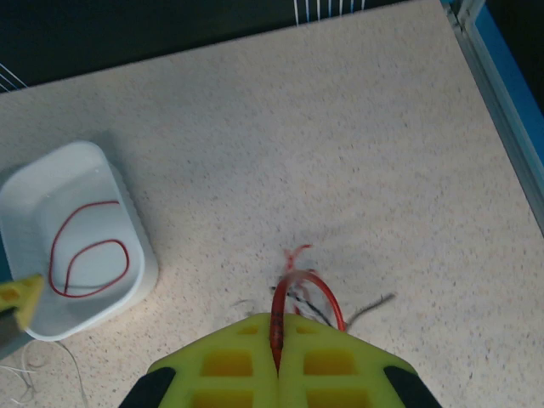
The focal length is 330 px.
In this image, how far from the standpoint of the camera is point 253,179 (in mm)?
471

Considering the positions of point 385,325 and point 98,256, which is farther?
point 98,256

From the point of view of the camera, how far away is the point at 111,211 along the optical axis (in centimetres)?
48.2

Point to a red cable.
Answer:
[327, 294]

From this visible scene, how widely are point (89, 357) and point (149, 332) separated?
0.083m

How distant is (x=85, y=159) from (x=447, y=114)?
521 millimetres

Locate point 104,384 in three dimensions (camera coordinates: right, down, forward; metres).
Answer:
(-0.208, 0.219, 0.407)

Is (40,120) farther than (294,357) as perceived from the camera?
Yes

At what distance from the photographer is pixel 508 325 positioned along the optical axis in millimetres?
367

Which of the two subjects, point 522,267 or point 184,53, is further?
point 184,53

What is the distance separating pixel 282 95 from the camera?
512 millimetres

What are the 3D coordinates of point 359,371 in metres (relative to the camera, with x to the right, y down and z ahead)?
(0.016, 0.031, 0.062)

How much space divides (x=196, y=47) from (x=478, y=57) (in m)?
0.456

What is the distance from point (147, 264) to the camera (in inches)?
15.54

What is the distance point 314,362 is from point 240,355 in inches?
0.64

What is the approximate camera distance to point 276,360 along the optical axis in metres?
0.066

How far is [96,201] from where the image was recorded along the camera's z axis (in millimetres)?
492

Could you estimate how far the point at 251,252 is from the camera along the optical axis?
437mm
